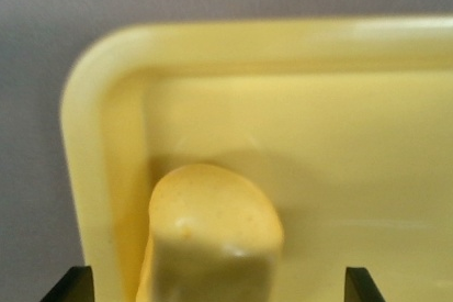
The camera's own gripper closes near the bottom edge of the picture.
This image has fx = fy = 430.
* **fingertip advance needed to reach the potato:** 1.9 centimeters
* **sideways offset of the potato from fingertips:** left by 0.6 centimeters
